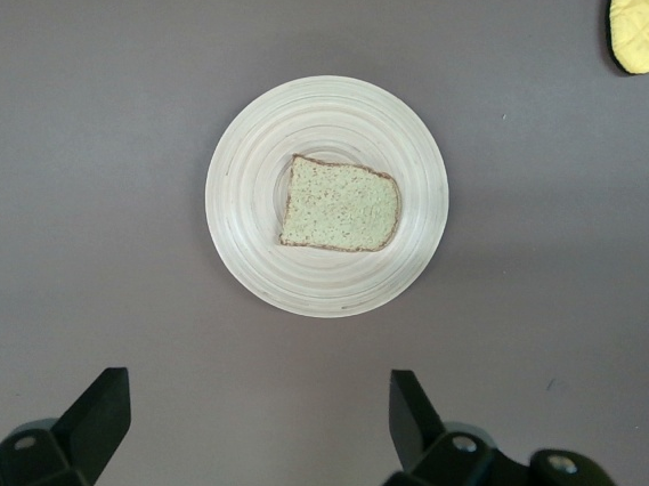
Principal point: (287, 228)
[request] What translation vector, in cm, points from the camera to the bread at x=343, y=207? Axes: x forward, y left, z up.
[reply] (56.6, -7.2, 2.7)
